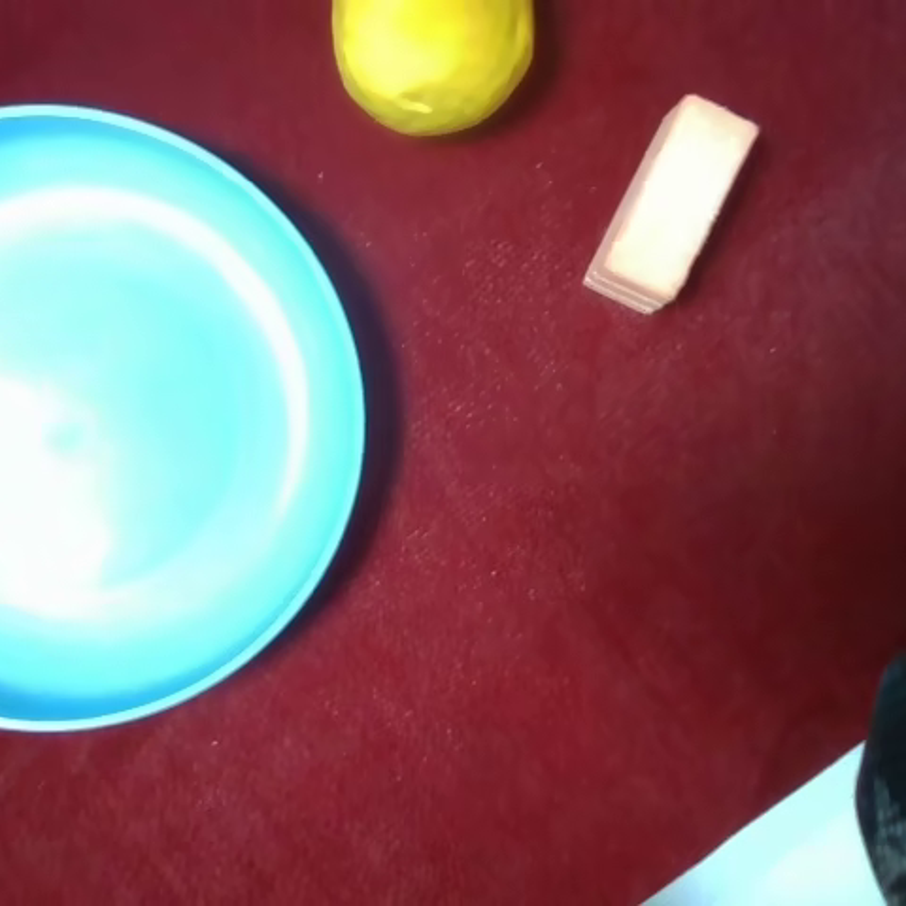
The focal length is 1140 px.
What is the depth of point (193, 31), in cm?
41.5
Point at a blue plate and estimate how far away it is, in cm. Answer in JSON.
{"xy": [51, 404], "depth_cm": 41.4}
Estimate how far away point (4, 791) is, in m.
0.418
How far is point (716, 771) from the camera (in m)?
0.415
